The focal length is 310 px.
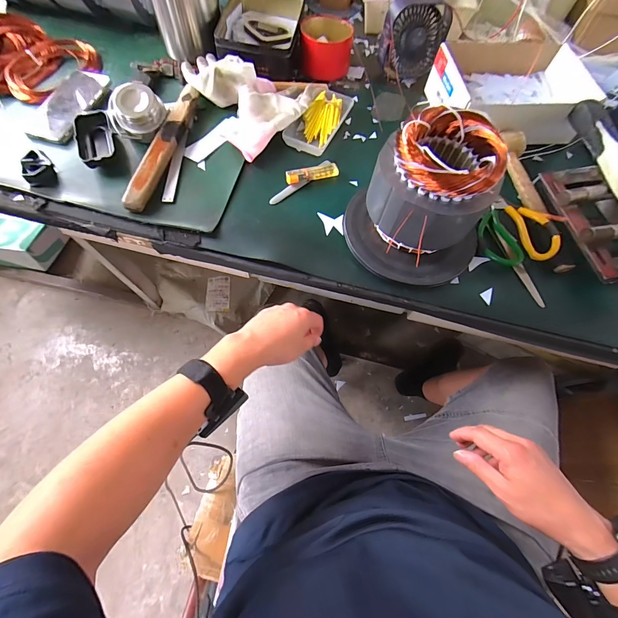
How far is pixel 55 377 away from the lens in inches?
44.41

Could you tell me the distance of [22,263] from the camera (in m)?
1.191

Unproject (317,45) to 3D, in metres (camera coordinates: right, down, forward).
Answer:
(0.017, -0.508, 0.606)

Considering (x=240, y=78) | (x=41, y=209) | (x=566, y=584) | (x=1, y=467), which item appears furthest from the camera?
(x=1, y=467)

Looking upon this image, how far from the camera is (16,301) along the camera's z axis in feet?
4.018

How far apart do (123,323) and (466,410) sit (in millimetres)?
1199

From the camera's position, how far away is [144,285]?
1016mm

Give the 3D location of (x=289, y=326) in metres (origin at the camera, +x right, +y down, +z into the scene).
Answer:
(-0.026, 0.022, 0.407)

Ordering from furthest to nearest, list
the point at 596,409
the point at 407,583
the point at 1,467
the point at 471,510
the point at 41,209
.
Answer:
the point at 1,467 > the point at 596,409 > the point at 41,209 > the point at 471,510 > the point at 407,583

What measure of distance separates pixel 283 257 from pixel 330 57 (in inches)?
17.98

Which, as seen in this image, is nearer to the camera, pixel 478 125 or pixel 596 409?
pixel 478 125

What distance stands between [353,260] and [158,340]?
99.5cm

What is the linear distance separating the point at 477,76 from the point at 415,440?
68.7 centimetres

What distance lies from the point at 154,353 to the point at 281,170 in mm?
941

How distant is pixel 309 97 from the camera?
556 millimetres

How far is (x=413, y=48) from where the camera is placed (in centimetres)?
61.4

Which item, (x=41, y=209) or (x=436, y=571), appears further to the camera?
(x=41, y=209)

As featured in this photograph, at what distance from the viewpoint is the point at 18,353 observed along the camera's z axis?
3.784 feet

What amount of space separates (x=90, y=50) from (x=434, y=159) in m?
0.725

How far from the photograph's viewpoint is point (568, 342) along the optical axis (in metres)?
0.451

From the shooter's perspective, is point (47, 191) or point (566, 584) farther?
point (47, 191)

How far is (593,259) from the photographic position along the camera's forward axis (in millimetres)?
453

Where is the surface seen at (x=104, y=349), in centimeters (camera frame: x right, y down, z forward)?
(-76.1, 15.2, 117.3)
